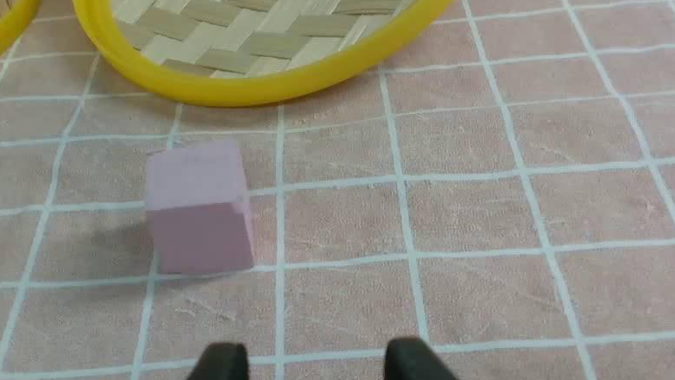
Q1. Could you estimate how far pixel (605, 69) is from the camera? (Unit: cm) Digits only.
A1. 36.3

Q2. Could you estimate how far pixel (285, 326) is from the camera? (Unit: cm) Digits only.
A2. 26.7

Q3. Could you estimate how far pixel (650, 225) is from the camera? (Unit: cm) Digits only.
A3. 29.1

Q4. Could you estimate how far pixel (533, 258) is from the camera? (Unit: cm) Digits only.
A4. 28.3

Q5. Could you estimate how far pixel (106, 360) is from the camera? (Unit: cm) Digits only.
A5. 26.1

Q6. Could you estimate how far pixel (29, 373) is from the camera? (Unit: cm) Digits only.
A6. 25.8

